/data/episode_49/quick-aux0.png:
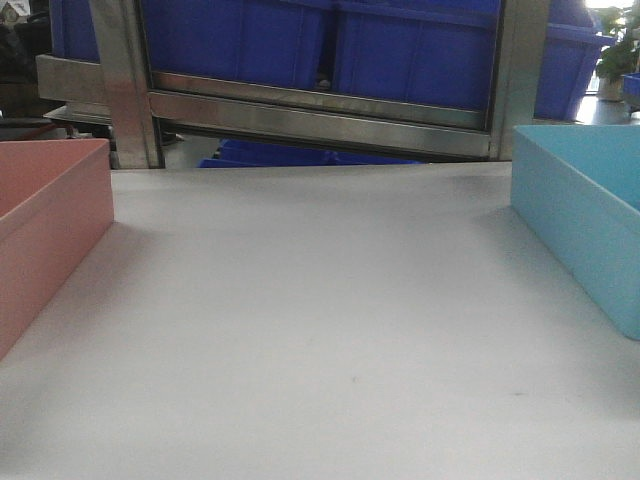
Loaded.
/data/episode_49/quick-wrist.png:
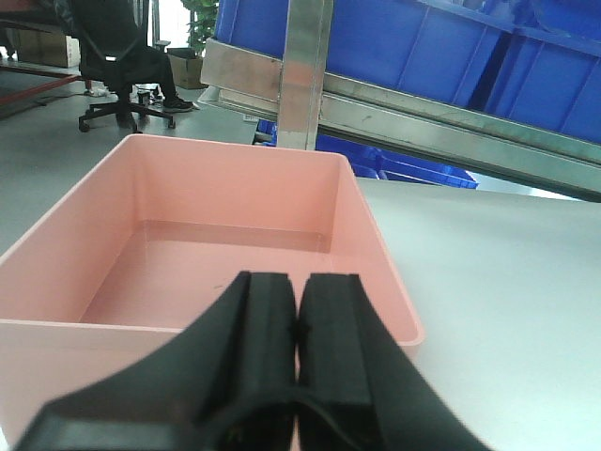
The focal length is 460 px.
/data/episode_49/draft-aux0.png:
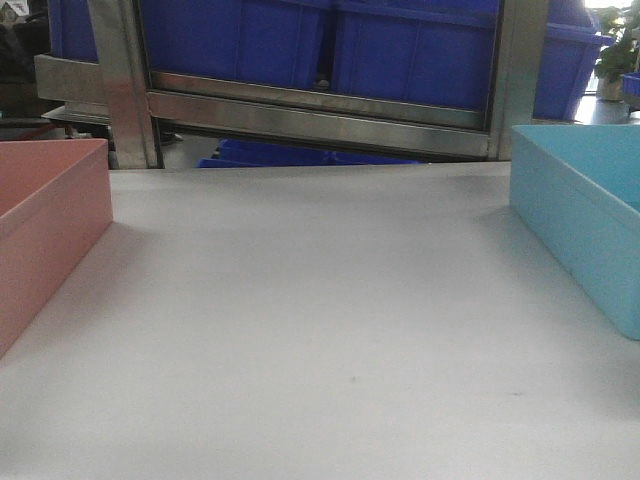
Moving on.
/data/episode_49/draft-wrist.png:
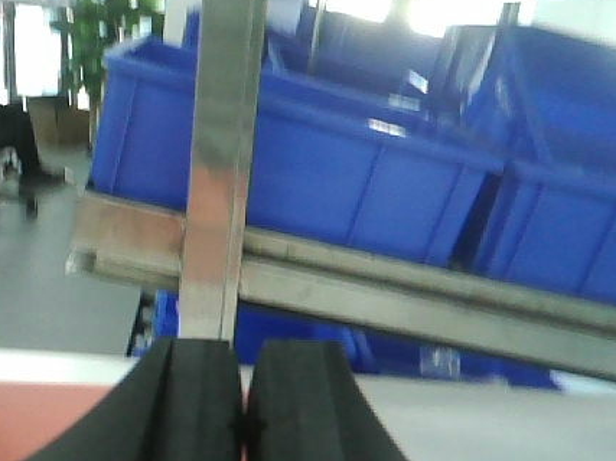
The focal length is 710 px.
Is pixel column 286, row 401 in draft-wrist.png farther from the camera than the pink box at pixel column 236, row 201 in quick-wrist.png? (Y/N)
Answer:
N
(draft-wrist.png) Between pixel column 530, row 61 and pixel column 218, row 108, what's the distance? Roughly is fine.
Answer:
~646 millimeters
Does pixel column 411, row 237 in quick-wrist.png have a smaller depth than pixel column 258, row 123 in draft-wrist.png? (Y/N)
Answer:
Y
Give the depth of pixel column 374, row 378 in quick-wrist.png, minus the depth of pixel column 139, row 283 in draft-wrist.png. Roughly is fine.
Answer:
-747 millimeters
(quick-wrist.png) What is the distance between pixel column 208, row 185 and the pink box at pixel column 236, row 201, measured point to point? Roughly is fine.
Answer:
~36 millimeters
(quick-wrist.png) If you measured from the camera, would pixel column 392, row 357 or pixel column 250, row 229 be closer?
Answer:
pixel column 392, row 357
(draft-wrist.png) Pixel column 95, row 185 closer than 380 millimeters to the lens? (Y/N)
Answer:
N
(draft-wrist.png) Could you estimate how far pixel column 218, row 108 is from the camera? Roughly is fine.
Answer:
~727 millimeters
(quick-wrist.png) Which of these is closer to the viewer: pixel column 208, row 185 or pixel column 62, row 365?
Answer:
pixel column 62, row 365
